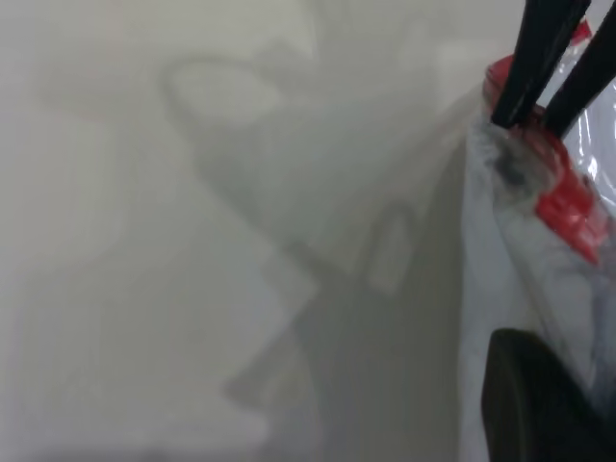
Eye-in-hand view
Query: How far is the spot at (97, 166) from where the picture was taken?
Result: around 23.3 cm
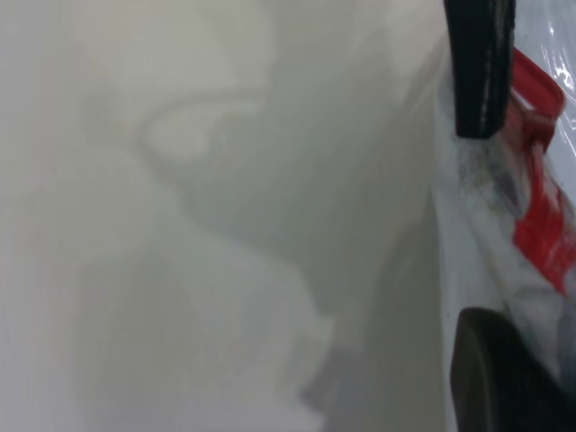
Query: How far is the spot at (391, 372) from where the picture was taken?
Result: around 22.5 cm
